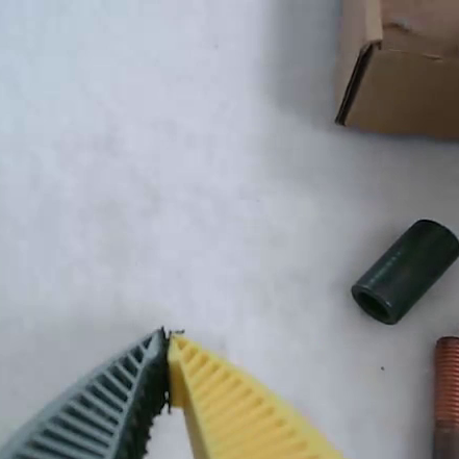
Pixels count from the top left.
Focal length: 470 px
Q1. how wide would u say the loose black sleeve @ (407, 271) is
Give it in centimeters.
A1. ~1.7 cm

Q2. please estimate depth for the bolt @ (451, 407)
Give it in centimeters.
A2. ~14.2 cm

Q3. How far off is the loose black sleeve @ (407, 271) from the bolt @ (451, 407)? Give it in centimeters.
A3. ~4.2 cm

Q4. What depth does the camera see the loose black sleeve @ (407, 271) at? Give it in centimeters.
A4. ~14.9 cm

